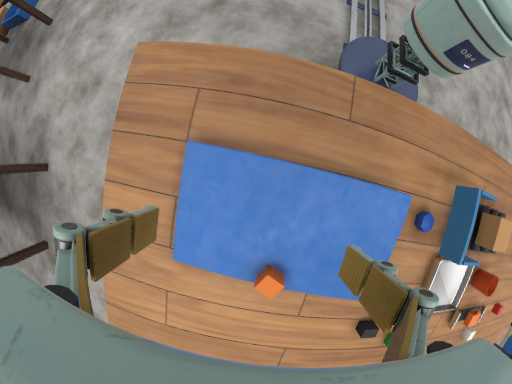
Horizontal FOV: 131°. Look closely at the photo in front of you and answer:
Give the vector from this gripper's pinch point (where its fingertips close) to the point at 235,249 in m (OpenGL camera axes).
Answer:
(-0.037, -0.067, -0.241)

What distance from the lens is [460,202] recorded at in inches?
14.77

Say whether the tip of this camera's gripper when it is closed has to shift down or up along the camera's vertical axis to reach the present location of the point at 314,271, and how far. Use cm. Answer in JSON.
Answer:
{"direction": "down", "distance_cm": 11.5}

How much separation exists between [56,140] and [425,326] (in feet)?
6.620

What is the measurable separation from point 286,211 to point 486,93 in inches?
96.42

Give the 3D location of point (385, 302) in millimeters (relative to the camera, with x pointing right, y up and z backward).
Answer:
(84, -72, -116)

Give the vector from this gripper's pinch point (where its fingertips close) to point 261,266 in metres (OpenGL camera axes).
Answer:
(0.015, -0.104, -0.243)

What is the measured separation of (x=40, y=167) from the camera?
44.52 inches

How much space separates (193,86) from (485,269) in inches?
45.28

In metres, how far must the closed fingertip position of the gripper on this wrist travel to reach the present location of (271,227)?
0.226

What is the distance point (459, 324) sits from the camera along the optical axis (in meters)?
0.523

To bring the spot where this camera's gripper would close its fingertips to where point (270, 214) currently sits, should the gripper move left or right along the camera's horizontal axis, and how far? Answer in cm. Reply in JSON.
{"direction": "right", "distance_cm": 3.1}

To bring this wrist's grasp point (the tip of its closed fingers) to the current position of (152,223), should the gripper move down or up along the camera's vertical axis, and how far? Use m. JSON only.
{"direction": "up", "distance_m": 0.020}

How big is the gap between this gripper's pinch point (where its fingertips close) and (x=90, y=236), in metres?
0.132

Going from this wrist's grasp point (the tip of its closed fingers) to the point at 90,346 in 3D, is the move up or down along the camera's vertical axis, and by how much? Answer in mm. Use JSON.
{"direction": "up", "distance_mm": 27}

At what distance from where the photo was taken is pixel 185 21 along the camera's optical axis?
1.118m

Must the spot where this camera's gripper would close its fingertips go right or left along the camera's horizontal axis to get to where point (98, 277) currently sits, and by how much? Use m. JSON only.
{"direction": "left", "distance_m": 0.091}

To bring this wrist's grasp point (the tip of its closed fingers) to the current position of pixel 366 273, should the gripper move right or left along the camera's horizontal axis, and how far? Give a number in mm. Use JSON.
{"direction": "right", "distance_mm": 91}

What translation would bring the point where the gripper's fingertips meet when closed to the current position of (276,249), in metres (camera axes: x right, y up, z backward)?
(0.044, -0.065, -0.231)

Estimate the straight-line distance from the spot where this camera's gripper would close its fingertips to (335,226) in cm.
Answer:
26.2
